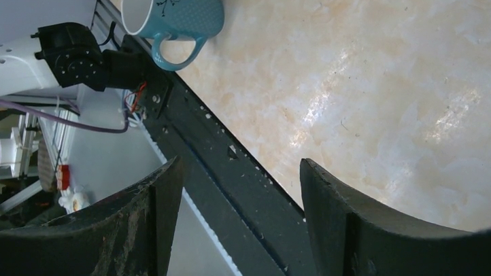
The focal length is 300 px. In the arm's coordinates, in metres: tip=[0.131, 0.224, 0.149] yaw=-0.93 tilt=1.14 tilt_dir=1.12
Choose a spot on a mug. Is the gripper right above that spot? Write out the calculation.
Mug: pixel (171, 11)
Going straight down, the gripper lands at: (359, 156)
Offset right in the image: about -0.161 m
Offset up in the image: about 0.149 m
Image right, in the arm's axes = (cos(yaw), sin(yaw)) = (cos(-0.93), sin(-0.93)) = (0.598, -0.802)
Image up, in the arm's axes = (-sin(yaw), cos(yaw)) = (0.802, 0.598)
Move = offset right * image right + offset up * image up = -0.161 * (0.598, -0.802) + 0.149 * (0.802, 0.598) = (0.023, 0.218) m
Target = tip + move = (0.131, 0.224) + (0.023, 0.218) = (0.154, 0.442) m
Distance to move = sqrt(0.023^2 + 0.218^2) = 0.219 m
Lined up (within 0.02 m)? 0.219 >= 0.02, so no
